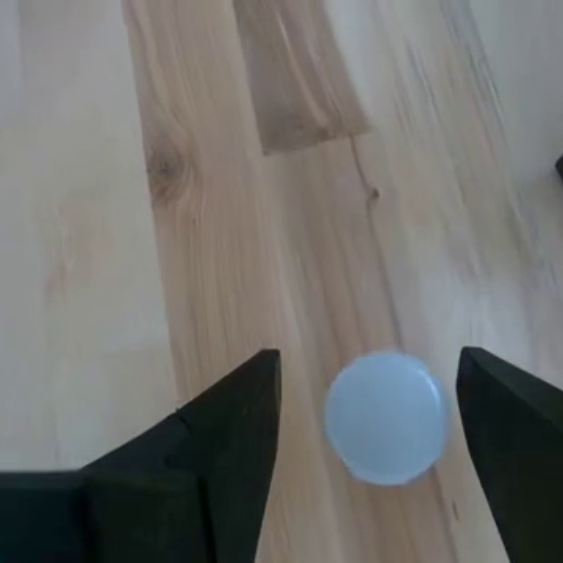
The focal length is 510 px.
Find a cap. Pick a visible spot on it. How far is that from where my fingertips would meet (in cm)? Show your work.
Where the fingertips would meet: at (371, 371), depth ≈ 10.9 cm
Cap: at (388, 418), depth ≈ 10.4 cm
Ahead = object depth - fingertip depth = 10.4 - 10.9 = -0.5 cm
Right of the fingertips ≈ 0.3 cm
Down from the fingertips ≈ 0.9 cm
Total distance = √(ahead² + right² + down²) = √((-0.5)² + 0.3² + 0.9²) = 1.1 cm
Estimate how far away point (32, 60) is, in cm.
20.1
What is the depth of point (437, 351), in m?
0.167
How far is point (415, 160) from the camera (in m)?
0.181
